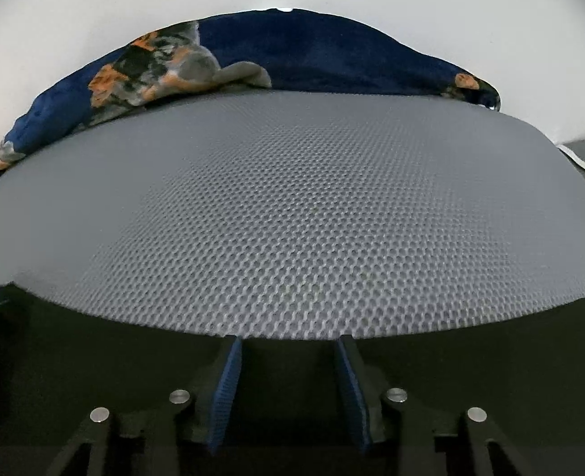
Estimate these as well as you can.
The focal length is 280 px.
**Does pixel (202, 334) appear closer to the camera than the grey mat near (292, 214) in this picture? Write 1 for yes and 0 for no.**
1

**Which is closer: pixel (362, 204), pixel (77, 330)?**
Of pixel (362, 204) and pixel (77, 330), the shallower in depth is pixel (77, 330).

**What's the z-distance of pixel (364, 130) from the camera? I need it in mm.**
The scene depth at pixel (364, 130) is 259 millimeters.

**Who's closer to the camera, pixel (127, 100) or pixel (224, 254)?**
Between pixel (127, 100) and pixel (224, 254), the one that comes first in depth is pixel (224, 254).

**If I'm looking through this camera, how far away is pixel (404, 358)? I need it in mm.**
Relative to the camera, pixel (404, 358) sits at a depth of 115 millimeters.

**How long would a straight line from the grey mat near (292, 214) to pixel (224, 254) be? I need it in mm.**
A straight line from the grey mat near (292, 214) to pixel (224, 254) would be 52 millimeters long.

